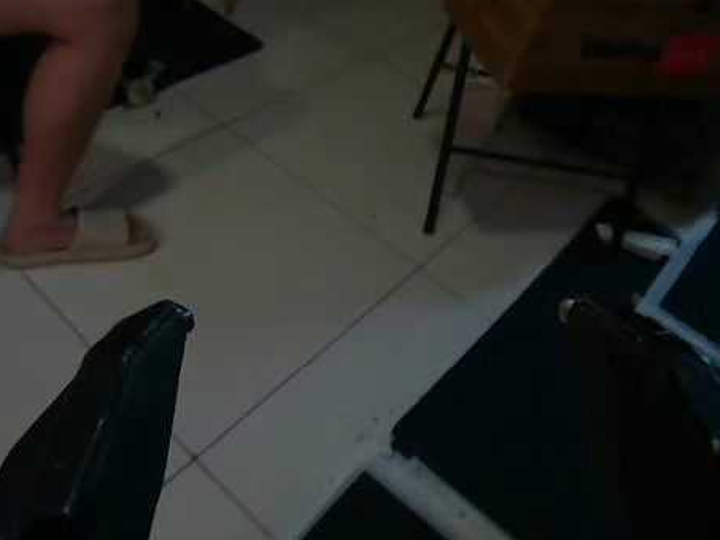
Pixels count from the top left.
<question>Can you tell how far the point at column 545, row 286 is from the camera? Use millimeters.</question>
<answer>1211 mm</answer>
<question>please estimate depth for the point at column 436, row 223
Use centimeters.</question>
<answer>125.6 cm</answer>
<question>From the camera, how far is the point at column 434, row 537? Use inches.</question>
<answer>33.7 in</answer>
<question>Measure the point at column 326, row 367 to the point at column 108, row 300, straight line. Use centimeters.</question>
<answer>34.8 cm</answer>
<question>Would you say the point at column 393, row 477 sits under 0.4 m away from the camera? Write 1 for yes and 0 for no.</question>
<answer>0</answer>
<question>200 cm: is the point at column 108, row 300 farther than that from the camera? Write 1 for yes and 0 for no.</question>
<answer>0</answer>
